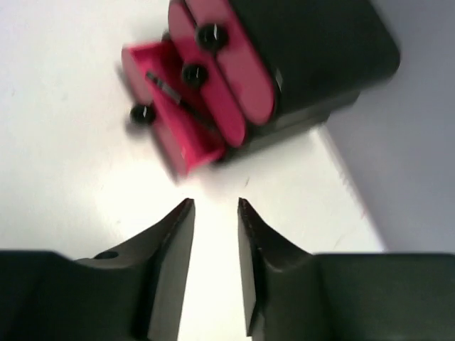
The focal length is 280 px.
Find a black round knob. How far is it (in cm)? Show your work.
Location: (212, 37)
Endpoints: (201, 26), (222, 47)
Span in the image = √((222 − 201)² + (47 − 26)²) = 30 px
Physical span ≈ 2.6 cm
Distance = focal length × physical span ÷ span in the image = 280 × 2.6 ÷ 30 = 24.3 cm
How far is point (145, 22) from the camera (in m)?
0.416
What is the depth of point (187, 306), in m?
0.324
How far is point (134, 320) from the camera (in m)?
0.065
